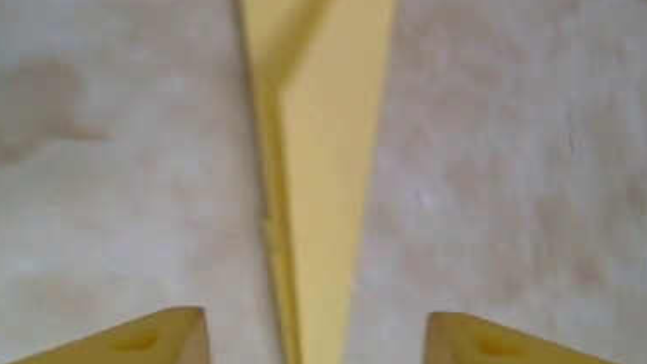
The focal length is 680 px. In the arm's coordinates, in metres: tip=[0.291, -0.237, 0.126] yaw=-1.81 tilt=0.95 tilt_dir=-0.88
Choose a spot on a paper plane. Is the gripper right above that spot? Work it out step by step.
Paper plane: at (326, 144)
Spot straight below the gripper: (39, 307)
Offset right in the image: about 0.084 m
Offset up in the image: about 0.051 m
Image right, in the arm's axes = (cos(yaw), sin(yaw)) = (cos(-1.81), sin(-1.81)) = (-0.237, -0.972)
Image up, in the arm's axes = (-sin(yaw), cos(yaw)) = (0.972, -0.237)
Move = offset right * image right + offset up * image up = 0.084 * (-0.237, -0.972) + 0.051 * (0.972, -0.237) = (0.030, -0.094) m
Target = tip + move = (0.291, -0.237) + (0.030, -0.094) = (0.321, -0.331) m
Distance to move = sqrt(0.030^2 + (-0.094)^2) = 0.099 m
Lined up (within 0.02 m)? 0.099 >= 0.02, so no
